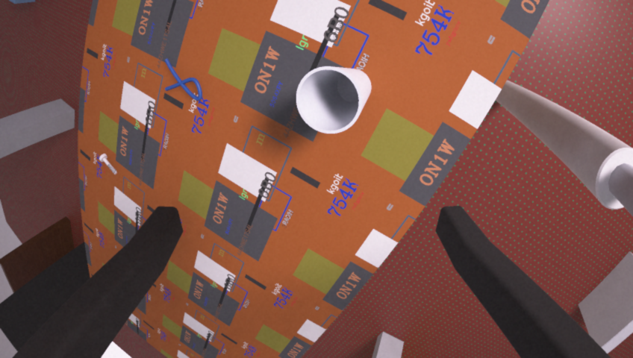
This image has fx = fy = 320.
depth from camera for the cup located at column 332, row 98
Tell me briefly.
The camera is 15.2 inches from the cup located at column 332, row 98.
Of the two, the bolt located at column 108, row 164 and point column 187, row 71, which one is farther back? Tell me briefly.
I think the bolt located at column 108, row 164.
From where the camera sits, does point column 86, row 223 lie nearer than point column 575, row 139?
No.
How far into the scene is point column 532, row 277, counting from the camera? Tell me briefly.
50.2 inches.
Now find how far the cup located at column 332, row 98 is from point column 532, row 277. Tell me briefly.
Straight line: 58.0 inches.
